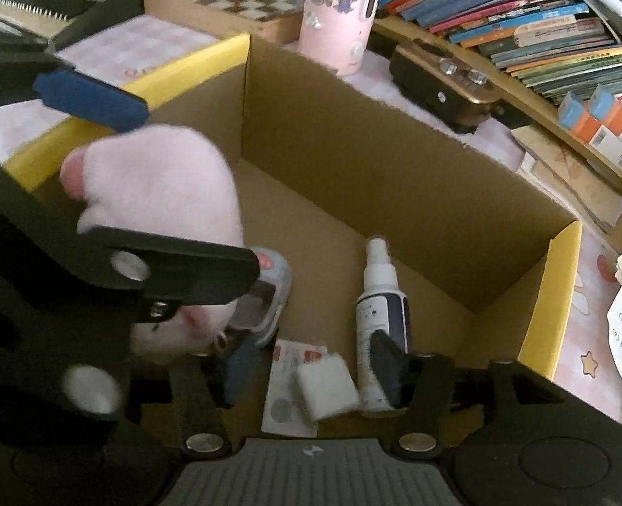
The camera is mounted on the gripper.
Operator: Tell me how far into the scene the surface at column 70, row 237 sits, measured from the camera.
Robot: 53 millimetres
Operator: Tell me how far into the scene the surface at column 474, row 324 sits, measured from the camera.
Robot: 232 millimetres
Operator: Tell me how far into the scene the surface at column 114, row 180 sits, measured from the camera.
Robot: 126 millimetres
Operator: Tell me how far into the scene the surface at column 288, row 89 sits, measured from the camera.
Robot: 216 millimetres
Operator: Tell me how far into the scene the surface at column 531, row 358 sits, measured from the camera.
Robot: 120 millimetres
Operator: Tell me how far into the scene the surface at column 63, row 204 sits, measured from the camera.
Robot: 157 millimetres
